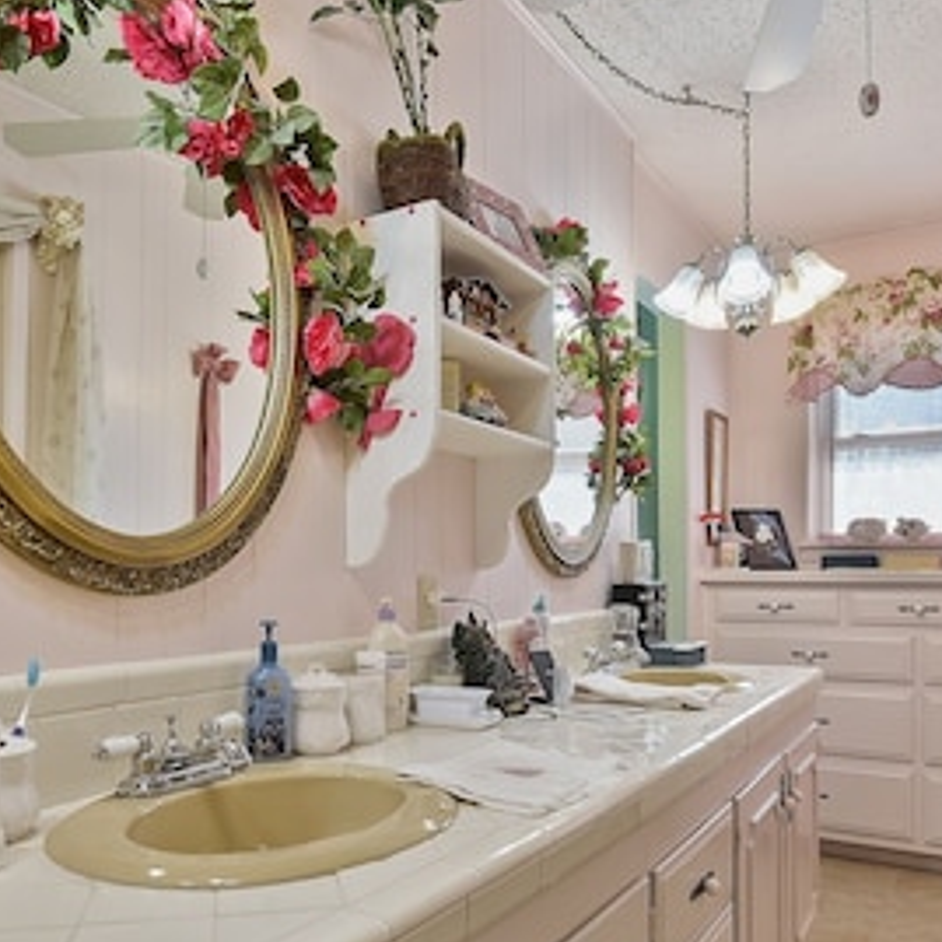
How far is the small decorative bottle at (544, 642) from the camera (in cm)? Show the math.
Endpoints: (531, 604), (558, 703)
True size ≈ 21.2 cm
Size in the image = √((558 - 531)² + (703 - 604)²) = 103 px
Focal length ≈ 920 px
Depth = focal length · true size / size in the image = 920 · 21.2 / 103 = 189.4 cm
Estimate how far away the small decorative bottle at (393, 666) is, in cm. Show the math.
Endpoints: (380, 601), (407, 727)
True size ≈ 22.6 cm
Size in the image = √((407 - 380)² + (727 - 601)²) = 129 px
Depth = focal length · true size / size in the image = 920 · 22.6 / 129 = 161.2 cm
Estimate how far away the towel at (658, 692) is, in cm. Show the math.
Endpoints: (575, 683), (718, 698)
True size ≈ 30.6 cm
Size in the image = √((718 - 575)² + (698 - 683)²) = 144 px
Depth = focal length · true size / size in the image = 920 · 30.6 / 144 = 195.5 cm
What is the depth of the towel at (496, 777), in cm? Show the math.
Endpoints: (402, 767), (616, 772)
True size ≈ 28.6 cm
Size in the image = √((616 - 402)² + (772 - 767)²) = 214 px
Depth = focal length · true size / size in the image = 920 · 28.6 / 214 = 123.0 cm
